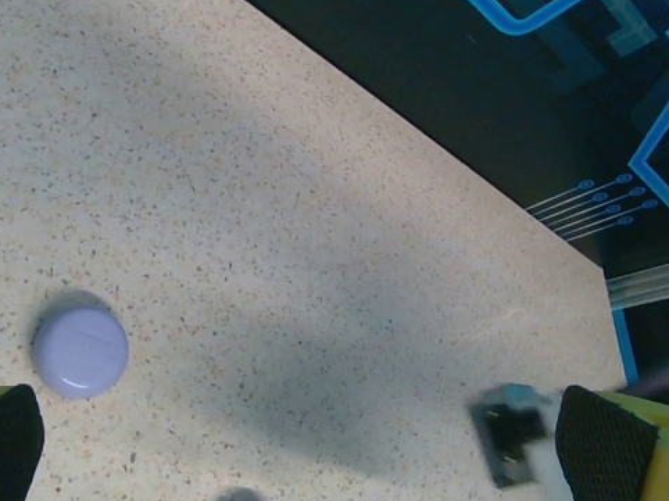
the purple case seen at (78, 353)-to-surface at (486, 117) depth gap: 0.347 metres
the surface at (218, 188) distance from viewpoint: 0.400 metres
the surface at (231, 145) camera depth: 0.423 metres
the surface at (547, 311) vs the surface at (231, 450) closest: The surface at (231, 450)
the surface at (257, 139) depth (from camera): 0.446 metres
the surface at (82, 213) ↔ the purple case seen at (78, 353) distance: 0.092 metres
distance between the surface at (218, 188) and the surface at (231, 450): 0.183 metres
